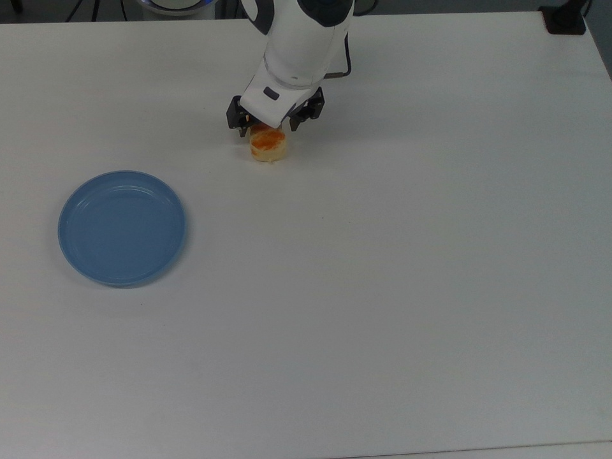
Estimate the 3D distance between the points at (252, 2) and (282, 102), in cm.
13.0
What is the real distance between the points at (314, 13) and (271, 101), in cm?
14.8
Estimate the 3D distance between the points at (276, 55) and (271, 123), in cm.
8.8
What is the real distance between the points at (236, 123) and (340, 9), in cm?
29.1
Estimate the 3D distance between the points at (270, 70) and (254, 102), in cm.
4.6
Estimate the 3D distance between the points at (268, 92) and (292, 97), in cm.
3.4
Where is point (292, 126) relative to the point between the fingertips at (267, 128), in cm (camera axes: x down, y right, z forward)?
-0.3, 4.3, 0.1
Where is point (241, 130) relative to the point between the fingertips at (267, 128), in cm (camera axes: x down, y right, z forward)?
0.8, -4.5, -2.7
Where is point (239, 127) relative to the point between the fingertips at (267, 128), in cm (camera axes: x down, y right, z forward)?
0.6, -4.9, -4.4
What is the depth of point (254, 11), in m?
0.704
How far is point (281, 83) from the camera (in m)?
0.748
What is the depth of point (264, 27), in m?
0.710
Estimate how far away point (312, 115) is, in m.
0.914
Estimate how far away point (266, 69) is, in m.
0.758
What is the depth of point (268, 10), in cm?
68.3
